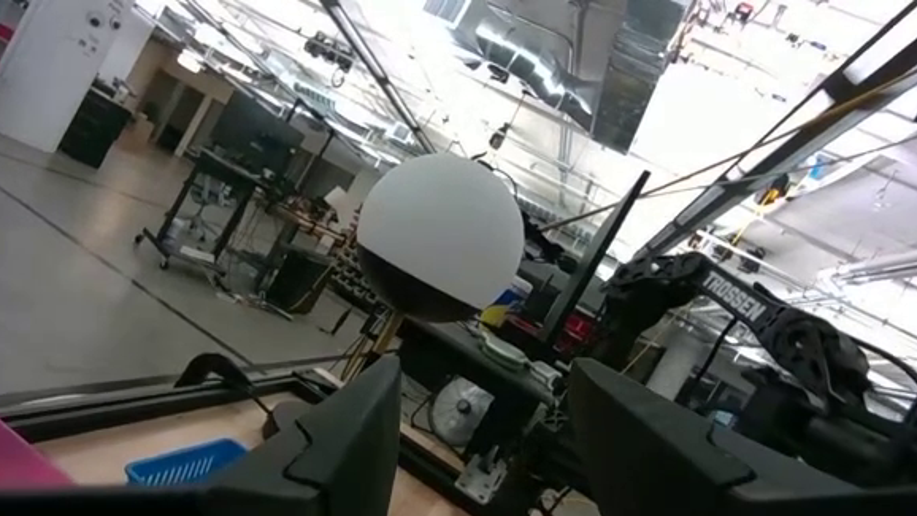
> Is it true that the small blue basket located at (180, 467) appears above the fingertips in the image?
No.
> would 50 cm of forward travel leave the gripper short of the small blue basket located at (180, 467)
No.
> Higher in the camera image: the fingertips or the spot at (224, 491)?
The fingertips.
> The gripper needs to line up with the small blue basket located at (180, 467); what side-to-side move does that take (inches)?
Left 8.4 in.
